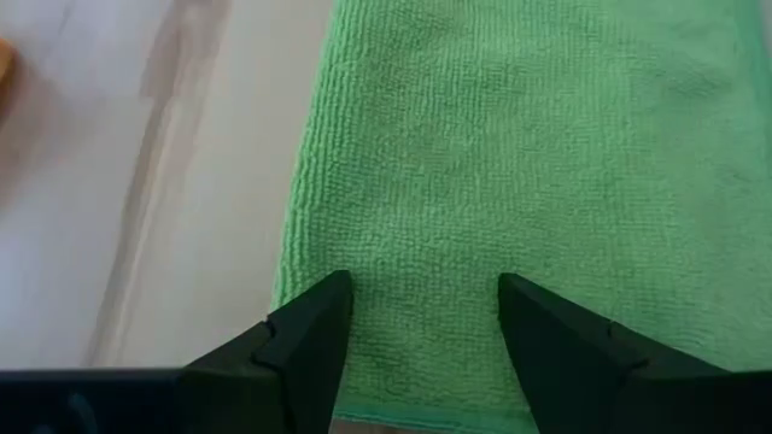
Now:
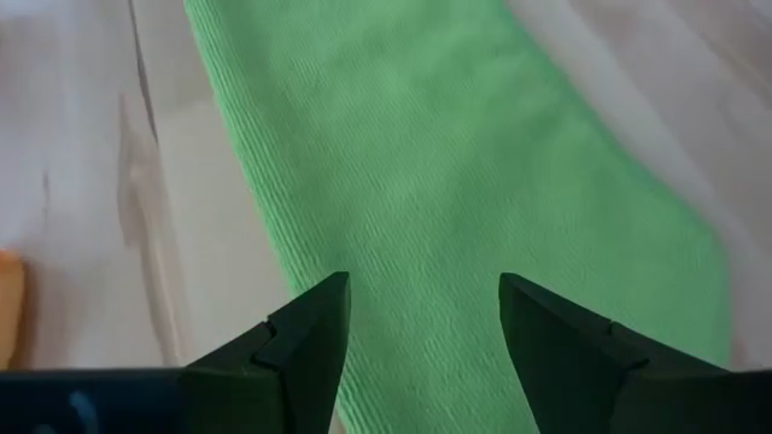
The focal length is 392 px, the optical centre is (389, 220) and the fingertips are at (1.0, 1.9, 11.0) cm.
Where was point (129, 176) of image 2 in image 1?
[183, 18]
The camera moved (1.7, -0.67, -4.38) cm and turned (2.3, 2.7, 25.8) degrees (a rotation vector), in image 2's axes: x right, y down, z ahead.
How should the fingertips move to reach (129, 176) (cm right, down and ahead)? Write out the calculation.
Match in image 1: (183, 18)
Lens distortion: small
Without the rotation = (183, 18) rotated by (-2.3, -2.7, -25.8) degrees = (97, 146)
Shift in x = 97 - 129 = -32 px
Pixels from centre = 97 - 389 = -292 px
Depth = (focal length · move right - pixels from centre · move ahead) / shift = (392 · 1.7 - (-292) · (-4.38)) / (-32) = (666.4 - 1278.96) / (-32) = -612.56 / (-32) = 19.1 cm
Right of the camera ≈ -12.8 cm
Down from the camera ≈ -2.2 cm
Offset = (right, down, depth) - fingertips = (-12.8, -2.2, 19.1) - (1.0, 1.9, 11.0) = (-13.8, -4.1, 8.1) cm
Between the fingers? no
